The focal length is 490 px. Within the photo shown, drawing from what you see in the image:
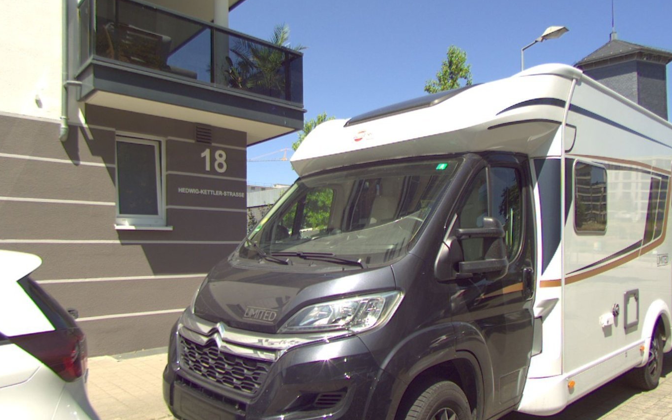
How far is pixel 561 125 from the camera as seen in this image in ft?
12.2

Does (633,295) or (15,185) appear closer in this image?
(633,295)

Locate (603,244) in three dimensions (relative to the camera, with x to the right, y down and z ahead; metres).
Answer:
(2.16, 0.28, 4.17)

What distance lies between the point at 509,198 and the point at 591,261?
85 centimetres

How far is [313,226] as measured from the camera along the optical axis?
3512mm

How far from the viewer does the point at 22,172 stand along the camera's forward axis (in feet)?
19.3

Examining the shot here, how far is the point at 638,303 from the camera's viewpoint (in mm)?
4710

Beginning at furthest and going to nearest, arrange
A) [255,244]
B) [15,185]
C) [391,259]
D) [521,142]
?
1. [15,185]
2. [255,244]
3. [521,142]
4. [391,259]

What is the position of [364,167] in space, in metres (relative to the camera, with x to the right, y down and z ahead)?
(0.22, -0.31, 3.85)

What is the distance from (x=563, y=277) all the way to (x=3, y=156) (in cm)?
616

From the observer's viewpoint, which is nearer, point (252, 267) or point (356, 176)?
point (252, 267)

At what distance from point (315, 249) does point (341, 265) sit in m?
0.44

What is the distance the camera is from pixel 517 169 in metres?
3.61

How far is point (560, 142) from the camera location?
3.71 meters

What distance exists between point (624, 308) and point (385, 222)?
2174 millimetres

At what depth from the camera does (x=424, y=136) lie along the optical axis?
3.41 metres

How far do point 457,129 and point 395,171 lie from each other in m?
0.54

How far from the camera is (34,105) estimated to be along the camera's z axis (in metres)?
6.06

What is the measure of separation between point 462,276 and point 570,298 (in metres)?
1.28

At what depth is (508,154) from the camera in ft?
11.4

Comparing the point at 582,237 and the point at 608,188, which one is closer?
the point at 582,237

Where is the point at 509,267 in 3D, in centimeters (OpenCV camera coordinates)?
(107, 35, 314)

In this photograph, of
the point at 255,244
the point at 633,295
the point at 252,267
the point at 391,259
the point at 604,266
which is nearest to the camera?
the point at 391,259
